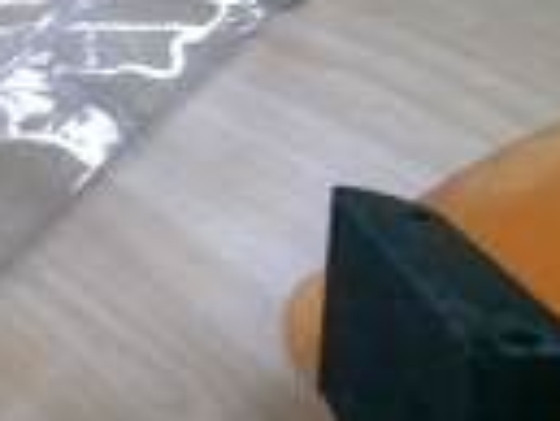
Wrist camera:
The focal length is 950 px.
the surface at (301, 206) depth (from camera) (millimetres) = 273
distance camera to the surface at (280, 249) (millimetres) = 266
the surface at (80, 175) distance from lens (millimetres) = 270
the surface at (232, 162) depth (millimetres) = 278
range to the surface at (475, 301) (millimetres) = 83
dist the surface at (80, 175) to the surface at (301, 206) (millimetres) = 64
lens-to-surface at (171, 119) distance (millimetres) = 284
